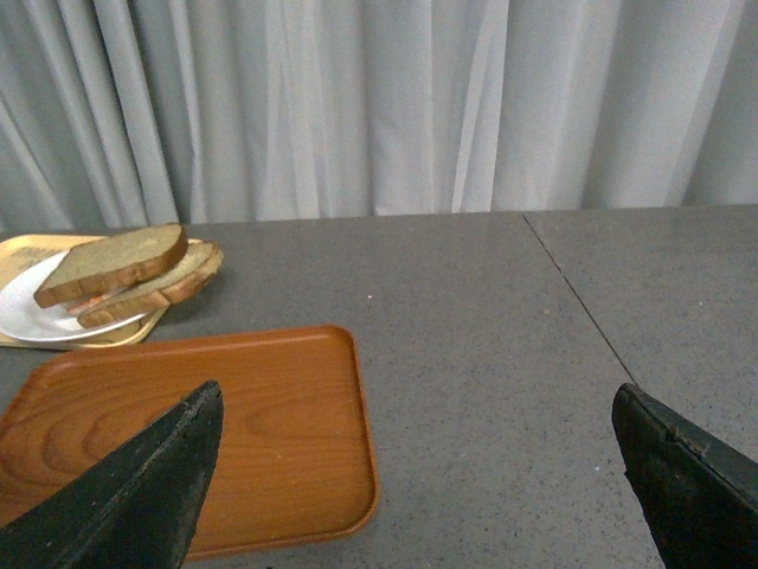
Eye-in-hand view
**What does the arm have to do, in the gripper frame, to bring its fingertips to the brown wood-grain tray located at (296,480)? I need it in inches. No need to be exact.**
Left: 3 in, down: 9 in, forward: 6 in.

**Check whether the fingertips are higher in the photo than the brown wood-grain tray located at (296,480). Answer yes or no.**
Yes.

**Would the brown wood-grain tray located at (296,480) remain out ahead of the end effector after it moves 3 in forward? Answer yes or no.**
Yes.

